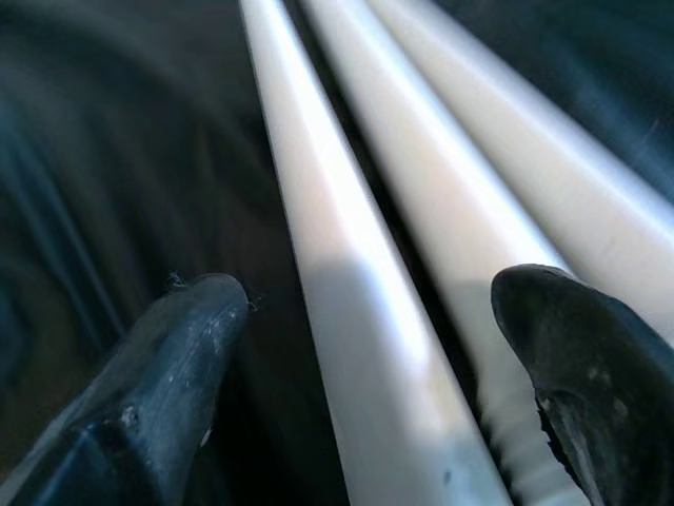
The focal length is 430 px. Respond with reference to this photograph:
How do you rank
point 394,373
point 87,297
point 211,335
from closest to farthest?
1. point 211,335
2. point 394,373
3. point 87,297

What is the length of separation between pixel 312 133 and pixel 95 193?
0.119 meters

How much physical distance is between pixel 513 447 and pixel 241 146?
195mm

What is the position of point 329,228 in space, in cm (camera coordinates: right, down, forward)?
(-0.3, -0.6, 13.7)

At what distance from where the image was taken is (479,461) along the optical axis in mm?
90

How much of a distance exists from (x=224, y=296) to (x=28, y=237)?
6.22 inches

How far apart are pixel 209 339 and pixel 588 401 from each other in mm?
64

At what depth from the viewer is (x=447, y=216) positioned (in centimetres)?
13.4

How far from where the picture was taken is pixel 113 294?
7.03 inches

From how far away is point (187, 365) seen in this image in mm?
68

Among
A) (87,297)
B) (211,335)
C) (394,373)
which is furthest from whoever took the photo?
(87,297)

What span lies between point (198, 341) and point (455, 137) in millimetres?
115

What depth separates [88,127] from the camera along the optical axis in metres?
0.236

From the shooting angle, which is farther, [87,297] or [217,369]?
[87,297]

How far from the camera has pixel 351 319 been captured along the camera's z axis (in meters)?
0.118

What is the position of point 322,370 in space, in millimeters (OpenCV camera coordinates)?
(-4, 36, 124)

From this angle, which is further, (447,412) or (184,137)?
(184,137)

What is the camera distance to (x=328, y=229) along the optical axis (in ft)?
0.449

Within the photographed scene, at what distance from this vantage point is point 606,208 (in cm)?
11.9

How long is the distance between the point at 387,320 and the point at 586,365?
0.173ft

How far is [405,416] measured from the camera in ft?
0.321

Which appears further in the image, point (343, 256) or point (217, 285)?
point (343, 256)

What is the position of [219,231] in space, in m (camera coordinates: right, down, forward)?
(-0.056, -0.007, 0.201)
